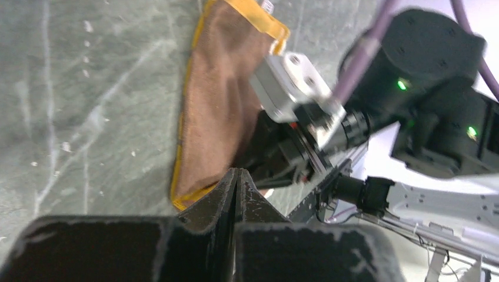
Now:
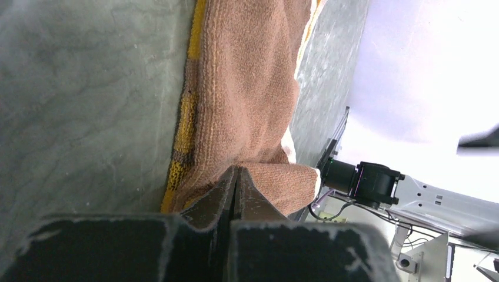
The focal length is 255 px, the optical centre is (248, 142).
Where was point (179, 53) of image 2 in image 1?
[180, 89]
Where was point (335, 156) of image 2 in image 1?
[351, 174]
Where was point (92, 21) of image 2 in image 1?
[144, 80]
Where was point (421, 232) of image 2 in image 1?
[459, 260]
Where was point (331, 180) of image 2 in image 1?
[343, 194]
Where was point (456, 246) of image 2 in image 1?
[492, 273]
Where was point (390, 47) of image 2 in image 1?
hidden
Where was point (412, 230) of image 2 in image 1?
[449, 257]
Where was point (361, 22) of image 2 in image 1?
hidden
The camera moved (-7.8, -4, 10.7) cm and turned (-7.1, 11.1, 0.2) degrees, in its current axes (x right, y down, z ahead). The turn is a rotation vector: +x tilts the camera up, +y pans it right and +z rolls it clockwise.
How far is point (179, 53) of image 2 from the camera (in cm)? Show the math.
Same point in image 1: (180, 89)
Lens distortion: small
Corrected for the turn = (180, 89) rotated by (7.1, -11.1, -0.2) degrees = (119, 50)
Disparity in x = 119 − 179 = -60 px
Pixels from centre = 119 − 248 = -129 px
Depth = (focal length × move right − pixels from centre × move ahead) ÷ disparity = (255 × (-7.8) − (-129) × 10.7) ÷ (-60) = (-1989 − (-1380.3)) ÷ (-60) = -608.7 ÷ (-60) = 10.1 cm
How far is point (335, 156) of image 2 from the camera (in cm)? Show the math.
Same point in image 1: (351, 174)
Lens distortion: small
Corrected for the turn = (351, 174) rotated by (7.1, -11.1, -0.2) degrees = (297, 141)
Disparity in x = 297 − 335 = -38 px
Pixels from centre = 297 − 248 = 49 px
Depth = (focal length × move right − pixels from centre × move ahead) ÷ disparity = (255 × (-7.8) − 49 × 10.7) ÷ (-38) = (-1989 − 524.3) ÷ (-38) = -2513.3 ÷ (-38) = 66.1 cm
